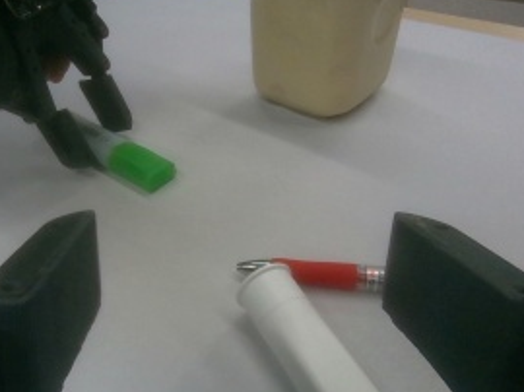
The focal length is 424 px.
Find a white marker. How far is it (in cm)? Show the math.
Position in the image: (313, 357)
Endpoints: (291, 387), (344, 347)
Size in the image = √((344 - 291)² + (387 - 347)²) = 66 px
Actual size ≈ 2.4 cm
Depth = focal length · actual size / size in the image = 424 · 2.4 / 66 = 15.4 cm
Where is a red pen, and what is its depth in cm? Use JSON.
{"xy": [336, 272], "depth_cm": 19.1}
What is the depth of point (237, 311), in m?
0.191
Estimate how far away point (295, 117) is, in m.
0.309
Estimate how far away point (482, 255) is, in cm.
7.9
